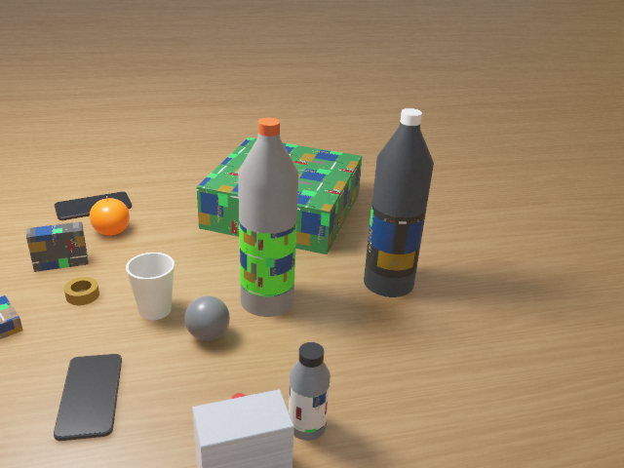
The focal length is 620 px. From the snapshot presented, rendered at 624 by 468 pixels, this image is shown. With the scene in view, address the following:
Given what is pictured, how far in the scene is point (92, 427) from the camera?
77.2 centimetres

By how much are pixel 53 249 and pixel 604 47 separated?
95.48 inches

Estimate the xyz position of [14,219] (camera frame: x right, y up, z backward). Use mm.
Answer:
(-578, 27, -1203)

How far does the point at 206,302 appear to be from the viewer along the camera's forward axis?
2.962ft

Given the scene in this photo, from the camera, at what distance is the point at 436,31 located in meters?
2.71

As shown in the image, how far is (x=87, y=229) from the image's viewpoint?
118.5 centimetres

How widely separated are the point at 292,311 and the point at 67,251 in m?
0.40

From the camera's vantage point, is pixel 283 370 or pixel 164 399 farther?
pixel 283 370

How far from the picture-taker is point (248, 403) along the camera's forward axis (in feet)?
2.29

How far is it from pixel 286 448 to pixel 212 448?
0.09 m

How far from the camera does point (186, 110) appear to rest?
5.739 feet

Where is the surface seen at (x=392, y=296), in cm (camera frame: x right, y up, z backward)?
(13.6, -10.6, -104.5)

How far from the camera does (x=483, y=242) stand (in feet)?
3.98

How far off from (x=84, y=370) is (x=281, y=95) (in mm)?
1233

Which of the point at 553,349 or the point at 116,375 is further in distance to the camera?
the point at 553,349

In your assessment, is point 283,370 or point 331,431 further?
point 283,370

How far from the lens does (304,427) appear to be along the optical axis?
0.77m
